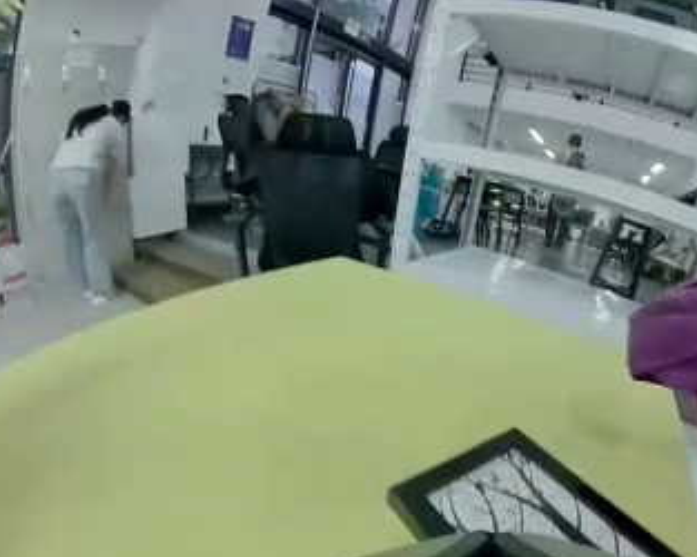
I want to know how far the spot at pixel (259, 88) is from the spot at pixel (417, 108).
A) 382 centimeters
B) 182 centimeters
A
whether the spot at pixel (417, 108) is farther from the viewer than the spot at pixel (531, 90)
A) No
B) Yes
A
If I'm looking through this camera, how far away is the spot at pixel (629, 85)?
A) 53 centimeters
B) 92 centimeters
C) 30 centimeters
D) 17 centimeters
B
does the spot at pixel (330, 402) sit closer to the lens than the spot at pixel (259, 88) does
A) Yes
B) No
A
Give the depth of the spot at pixel (560, 172) relative to the camera.
A) 148 centimeters
B) 76 centimeters
B
